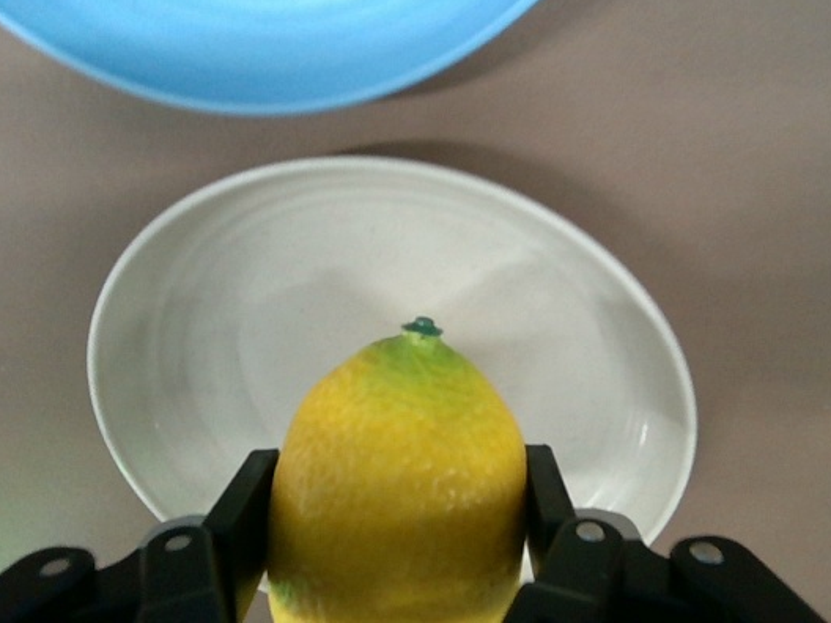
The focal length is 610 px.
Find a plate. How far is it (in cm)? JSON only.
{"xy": [288, 265], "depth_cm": 19.1}
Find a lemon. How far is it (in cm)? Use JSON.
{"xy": [397, 501], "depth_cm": 12.2}
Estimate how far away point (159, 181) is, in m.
0.193
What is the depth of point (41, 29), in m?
0.151
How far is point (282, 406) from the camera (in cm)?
21.9
